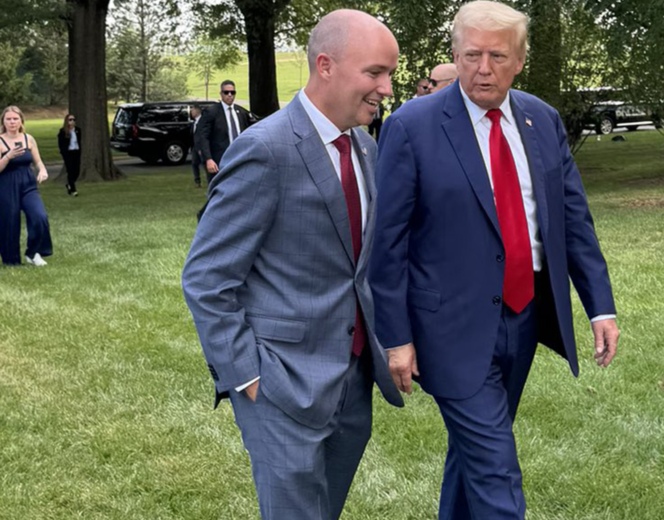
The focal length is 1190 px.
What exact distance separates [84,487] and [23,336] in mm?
4442

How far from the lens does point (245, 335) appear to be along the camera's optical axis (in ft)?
10.5

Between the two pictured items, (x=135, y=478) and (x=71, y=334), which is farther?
(x=71, y=334)

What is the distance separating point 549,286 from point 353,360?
82 centimetres

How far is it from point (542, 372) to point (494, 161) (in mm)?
4342

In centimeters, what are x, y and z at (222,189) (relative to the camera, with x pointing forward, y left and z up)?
(321, 28, 18)

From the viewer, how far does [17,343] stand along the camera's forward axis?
997 centimetres

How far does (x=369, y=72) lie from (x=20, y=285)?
1062 centimetres

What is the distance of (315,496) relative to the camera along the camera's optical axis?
131 inches

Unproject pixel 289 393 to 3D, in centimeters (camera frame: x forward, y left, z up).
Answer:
(320, 11, -36)

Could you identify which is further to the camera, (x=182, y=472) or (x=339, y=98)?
(x=182, y=472)

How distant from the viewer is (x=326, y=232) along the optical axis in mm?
3268

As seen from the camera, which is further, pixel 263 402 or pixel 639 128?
pixel 639 128

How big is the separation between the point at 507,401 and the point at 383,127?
3.26ft

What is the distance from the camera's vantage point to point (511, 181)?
3793 mm

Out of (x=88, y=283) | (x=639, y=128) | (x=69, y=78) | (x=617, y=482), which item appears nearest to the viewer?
(x=617, y=482)

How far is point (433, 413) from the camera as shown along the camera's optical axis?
23.5 feet

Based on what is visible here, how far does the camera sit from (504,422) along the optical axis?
3701mm

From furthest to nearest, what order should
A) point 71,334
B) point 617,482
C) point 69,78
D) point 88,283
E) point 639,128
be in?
point 639,128 > point 69,78 > point 88,283 > point 71,334 > point 617,482

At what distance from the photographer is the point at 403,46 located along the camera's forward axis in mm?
21761

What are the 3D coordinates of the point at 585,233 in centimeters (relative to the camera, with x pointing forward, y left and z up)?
(397, -85, 9)

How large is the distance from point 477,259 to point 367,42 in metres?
0.85

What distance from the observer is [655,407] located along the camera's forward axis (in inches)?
273
